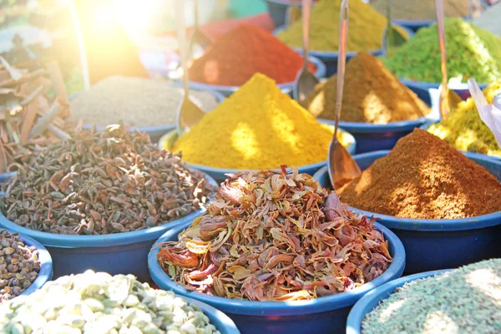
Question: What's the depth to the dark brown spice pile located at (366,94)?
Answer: 7 ft

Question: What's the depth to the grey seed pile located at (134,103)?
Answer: 7 ft

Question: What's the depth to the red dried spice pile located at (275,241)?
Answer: 5 ft

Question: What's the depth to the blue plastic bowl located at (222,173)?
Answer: 6 ft

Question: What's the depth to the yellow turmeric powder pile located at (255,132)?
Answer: 6 ft

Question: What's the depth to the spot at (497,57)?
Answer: 8 ft

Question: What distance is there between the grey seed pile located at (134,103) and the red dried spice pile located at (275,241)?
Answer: 3 ft

